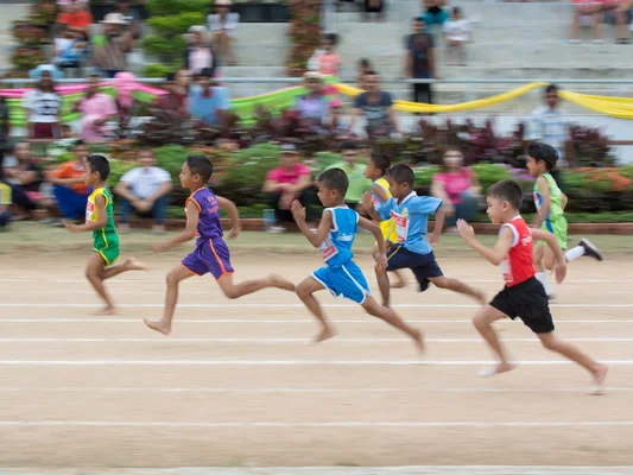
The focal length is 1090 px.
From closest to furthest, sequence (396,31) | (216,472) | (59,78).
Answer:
1. (216,472)
2. (59,78)
3. (396,31)

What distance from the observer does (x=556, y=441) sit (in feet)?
21.5

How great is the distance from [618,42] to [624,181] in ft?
20.8

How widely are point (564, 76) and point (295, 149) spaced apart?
6.87m

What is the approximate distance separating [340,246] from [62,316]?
130 inches

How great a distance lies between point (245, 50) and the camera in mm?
20866

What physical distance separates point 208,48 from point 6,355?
1042 cm

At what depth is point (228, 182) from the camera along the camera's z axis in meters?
15.6

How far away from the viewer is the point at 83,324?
9.95 meters

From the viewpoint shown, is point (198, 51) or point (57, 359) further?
point (198, 51)

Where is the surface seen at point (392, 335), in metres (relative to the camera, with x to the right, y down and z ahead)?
(0.67, 0.86, 9.59)

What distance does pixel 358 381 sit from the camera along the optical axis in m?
7.94

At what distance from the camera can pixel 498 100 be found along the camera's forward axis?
1790cm

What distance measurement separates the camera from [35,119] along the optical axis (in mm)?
16345

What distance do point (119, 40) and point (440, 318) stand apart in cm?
1048

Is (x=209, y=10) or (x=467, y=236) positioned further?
(x=209, y=10)

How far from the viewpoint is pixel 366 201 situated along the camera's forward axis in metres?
10.00

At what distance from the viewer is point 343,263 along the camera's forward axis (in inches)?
333

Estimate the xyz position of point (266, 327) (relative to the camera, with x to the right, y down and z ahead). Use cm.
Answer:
(-46, 82, 994)

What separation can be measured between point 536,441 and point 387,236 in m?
3.53

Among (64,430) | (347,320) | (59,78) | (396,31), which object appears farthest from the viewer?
(396,31)

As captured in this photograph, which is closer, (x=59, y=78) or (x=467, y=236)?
(x=467, y=236)

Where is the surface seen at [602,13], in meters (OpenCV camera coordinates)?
(5.72, -4.47, 21.74)
